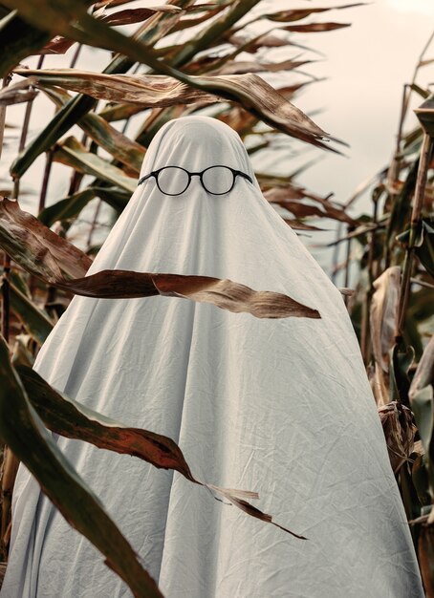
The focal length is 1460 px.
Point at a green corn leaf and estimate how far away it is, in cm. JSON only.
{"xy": [91, 164], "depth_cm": 213.7}
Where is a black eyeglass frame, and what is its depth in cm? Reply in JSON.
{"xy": [196, 175], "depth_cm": 189.2}
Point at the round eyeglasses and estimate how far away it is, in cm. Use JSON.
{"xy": [206, 178], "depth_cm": 190.1}
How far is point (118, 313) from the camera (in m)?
1.778
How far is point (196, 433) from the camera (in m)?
1.687
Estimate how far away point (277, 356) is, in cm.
172.8
